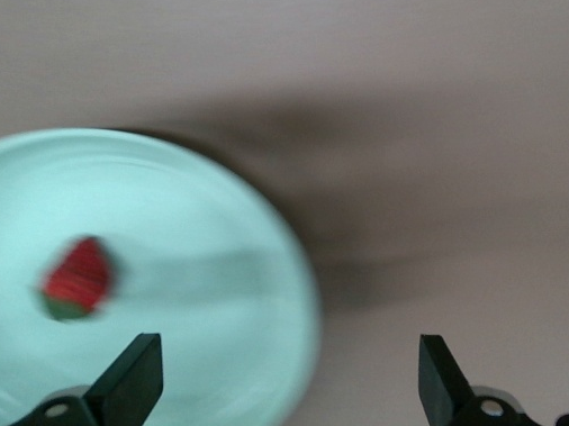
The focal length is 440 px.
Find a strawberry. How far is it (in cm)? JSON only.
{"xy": [77, 286], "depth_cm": 19.9}
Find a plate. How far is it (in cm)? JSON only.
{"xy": [215, 272], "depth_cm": 22.7}
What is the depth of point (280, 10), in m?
0.200
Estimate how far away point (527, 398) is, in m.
0.280
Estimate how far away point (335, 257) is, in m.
0.238
